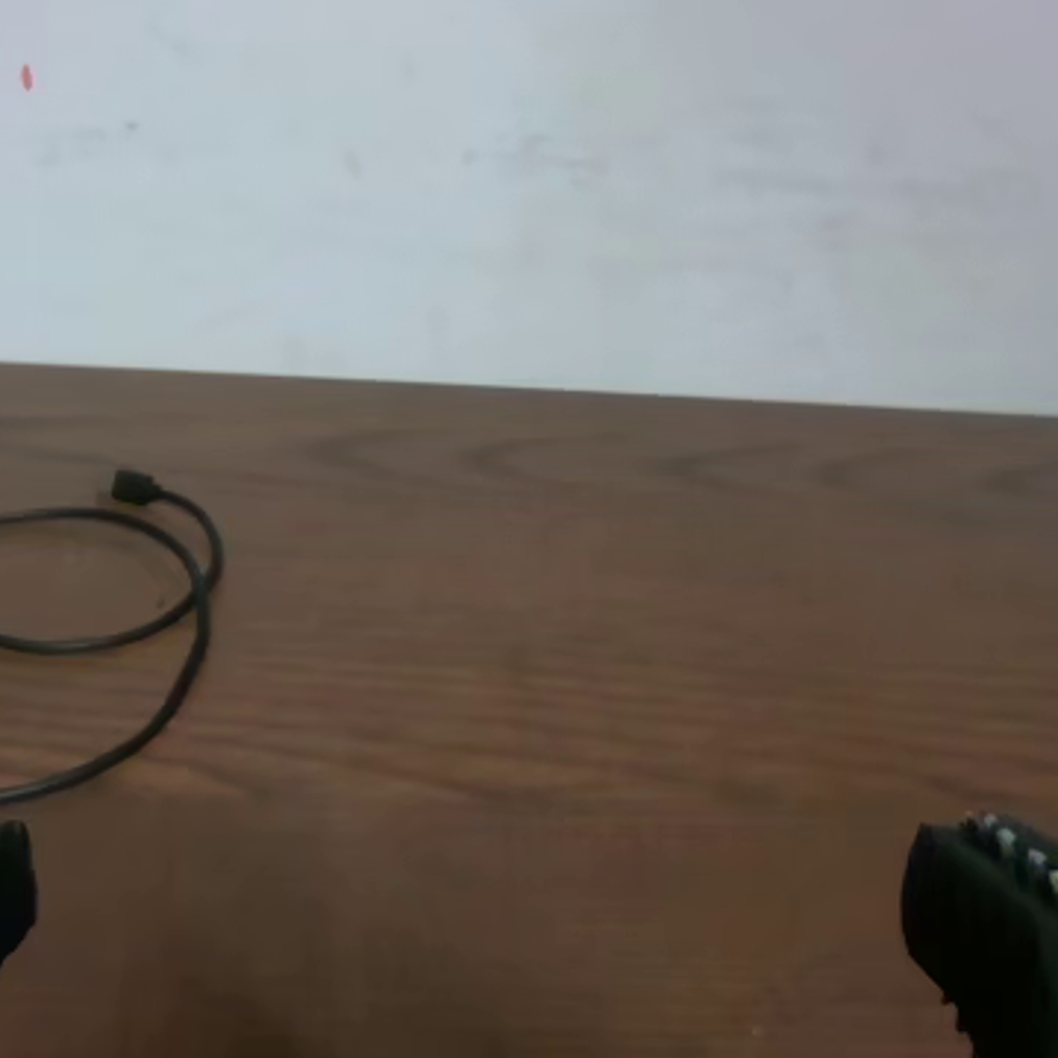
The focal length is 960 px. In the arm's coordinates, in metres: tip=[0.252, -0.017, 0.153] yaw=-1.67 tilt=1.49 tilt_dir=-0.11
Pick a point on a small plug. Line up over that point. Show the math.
Small plug: pixel (133, 486)
Going straight down, the gripper lands: below the image
Offset right in the image ≈ -0.155 m
Offset up in the image ≈ 0.343 m
Image right, in the arm's axes = (cos(yaw), sin(yaw)) = (cos(-1.67), sin(-1.67)) = (-0.099, -0.995)
Image up, in the arm's axes = (-sin(yaw), cos(yaw)) = (0.995, -0.099)
Move = offset right * image right + offset up * image up = -0.155 * (-0.099, -0.995) + 0.343 * (0.995, -0.099) = (0.357, 0.120) m
Goal = tip + move = (0.252, -0.017) + (0.357, 0.120) = (0.609, 0.103) m
Length of the move = sqrt(0.357^2 + 0.120^2) = 0.377 m
Lined up already (within 0.02 m)? 0.377 >= 0.02, so no
